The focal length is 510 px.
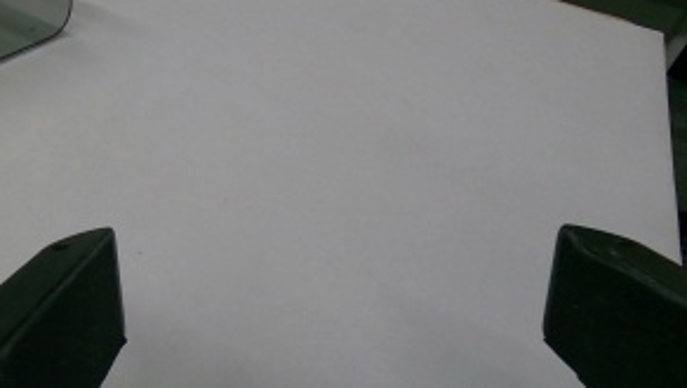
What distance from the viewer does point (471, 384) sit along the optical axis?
0.456 feet

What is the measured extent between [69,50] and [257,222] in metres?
0.132

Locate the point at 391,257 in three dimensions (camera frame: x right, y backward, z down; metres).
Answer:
(0.015, -0.167, 0.021)

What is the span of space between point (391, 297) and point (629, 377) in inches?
3.19

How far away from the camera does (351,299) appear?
15.1 centimetres

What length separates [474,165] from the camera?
21.4cm

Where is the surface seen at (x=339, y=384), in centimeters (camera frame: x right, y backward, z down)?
(-0.1, -13.0, 4.9)

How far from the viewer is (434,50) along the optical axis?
0.289 m

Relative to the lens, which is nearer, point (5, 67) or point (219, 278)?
point (219, 278)

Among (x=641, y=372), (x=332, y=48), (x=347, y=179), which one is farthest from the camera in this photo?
(x=332, y=48)

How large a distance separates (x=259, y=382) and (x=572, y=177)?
0.160 m

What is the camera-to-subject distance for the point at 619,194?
0.725 feet

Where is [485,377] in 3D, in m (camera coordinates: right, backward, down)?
(0.038, -0.142, 0.050)

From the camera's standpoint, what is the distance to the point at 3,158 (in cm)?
16.3

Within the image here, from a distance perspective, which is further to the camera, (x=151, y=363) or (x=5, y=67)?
(x=5, y=67)

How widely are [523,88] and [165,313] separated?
217 millimetres

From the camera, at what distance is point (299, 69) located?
0.807 ft

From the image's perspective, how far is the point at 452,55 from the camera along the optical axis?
0.946 feet

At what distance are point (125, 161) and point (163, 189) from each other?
20 millimetres

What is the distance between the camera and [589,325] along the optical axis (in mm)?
86

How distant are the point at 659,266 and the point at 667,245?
13.9 cm

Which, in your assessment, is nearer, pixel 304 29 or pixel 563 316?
pixel 563 316

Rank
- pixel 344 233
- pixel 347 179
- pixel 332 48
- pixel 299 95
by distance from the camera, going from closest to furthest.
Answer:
pixel 344 233
pixel 347 179
pixel 299 95
pixel 332 48
